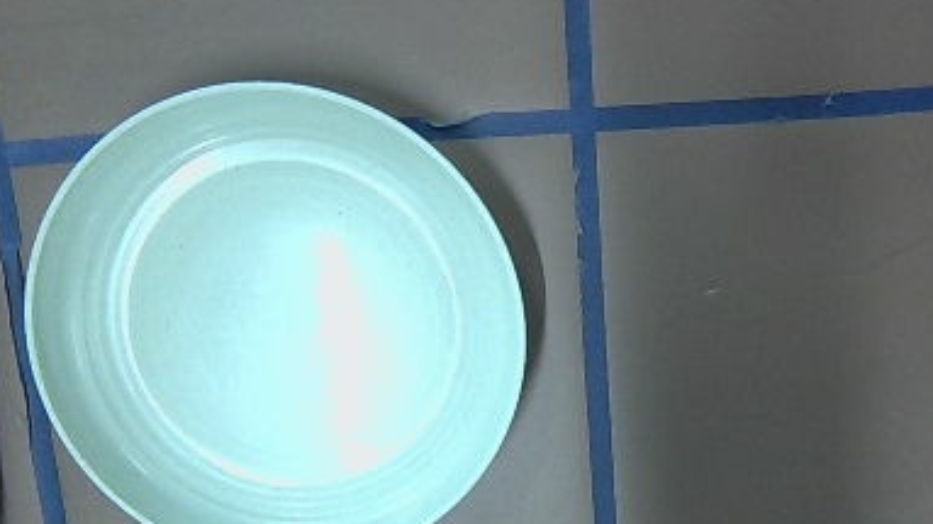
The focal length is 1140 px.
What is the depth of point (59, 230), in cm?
44.9
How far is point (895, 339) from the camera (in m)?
0.483
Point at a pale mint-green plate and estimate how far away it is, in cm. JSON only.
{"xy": [278, 315], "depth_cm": 47.1}
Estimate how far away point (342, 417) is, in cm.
48.1
